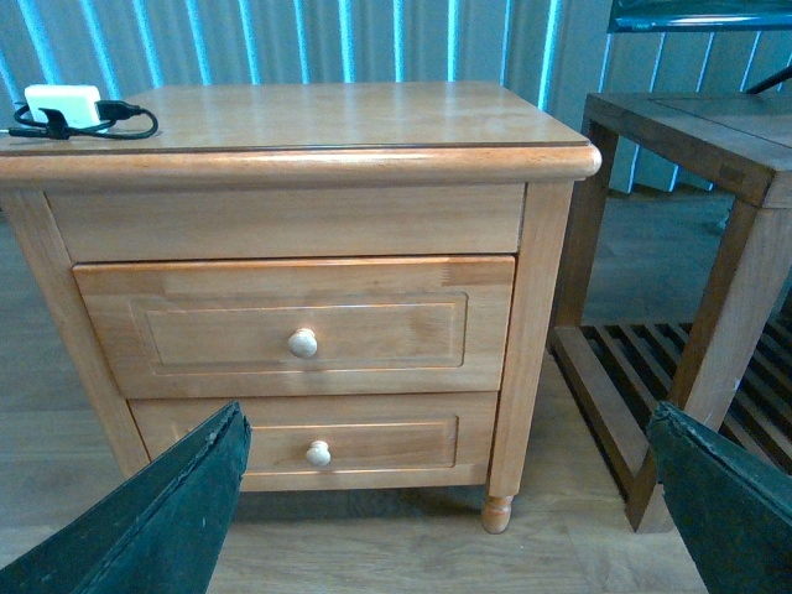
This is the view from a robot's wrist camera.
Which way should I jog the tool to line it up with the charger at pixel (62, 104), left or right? Left!
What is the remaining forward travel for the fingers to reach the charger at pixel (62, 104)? 13 in from the fingertips.
